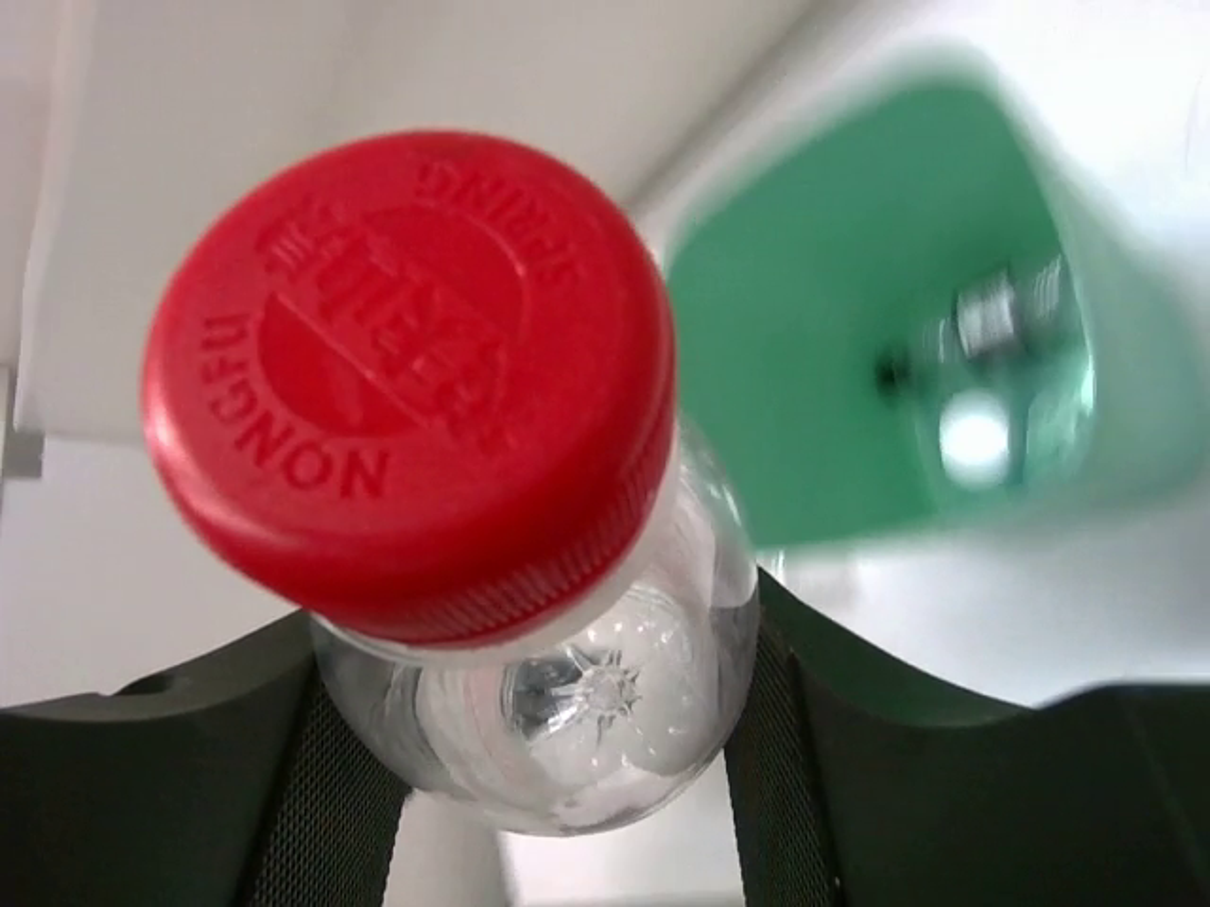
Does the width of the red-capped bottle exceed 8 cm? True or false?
false
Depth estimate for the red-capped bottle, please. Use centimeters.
5.7 cm
